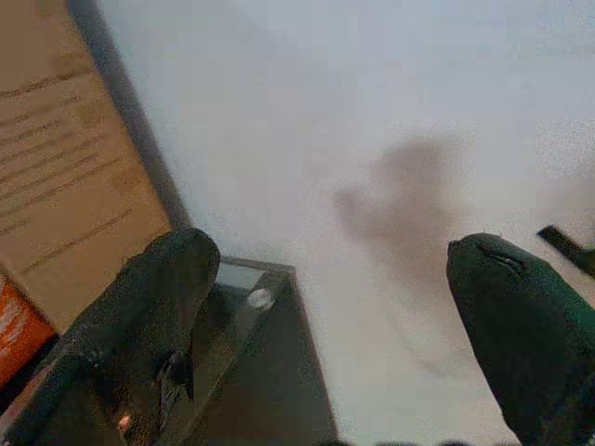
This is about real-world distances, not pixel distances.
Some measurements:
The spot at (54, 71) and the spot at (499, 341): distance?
Straight line: 49 cm.
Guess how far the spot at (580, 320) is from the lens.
Depth: 6 cm.
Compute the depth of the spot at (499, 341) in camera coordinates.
8 cm.
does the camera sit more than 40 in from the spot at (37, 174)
nope
